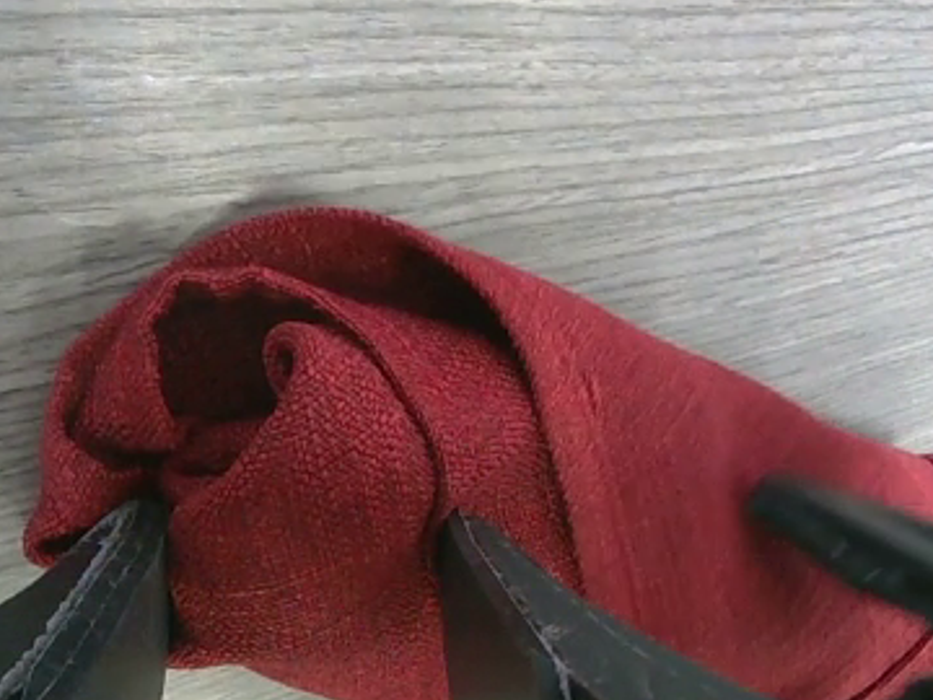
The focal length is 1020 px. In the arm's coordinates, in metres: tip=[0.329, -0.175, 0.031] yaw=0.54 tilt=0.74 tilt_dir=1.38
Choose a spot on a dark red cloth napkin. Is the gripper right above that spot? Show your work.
Dark red cloth napkin: pixel (333, 377)
Spot straight below the gripper: (303, 532)
Offset right in the picture ≈ -0.001 m
Offset up in the picture ≈ 0.026 m
Picture right, in the arm's axes = (cos(yaw), sin(yaw)) = (cos(0.54), sin(0.54)) = (0.858, 0.514)
Picture up, in the arm's axes = (-sin(yaw), cos(yaw)) = (-0.514, 0.858)
Move = offset right · picture right + offset up · picture up = -0.001 · (0.858, 0.514) + 0.026 · (-0.514, 0.858) = (-0.014, 0.022) m
Goal = tip + move = (0.329, -0.175) + (-0.014, 0.022) = (0.315, -0.153) m
Distance to move = √((-0.014)² + 0.022²) = 0.026 m
Lined up (within 0.02 m)? 0.026 ≥ 0.02, so no
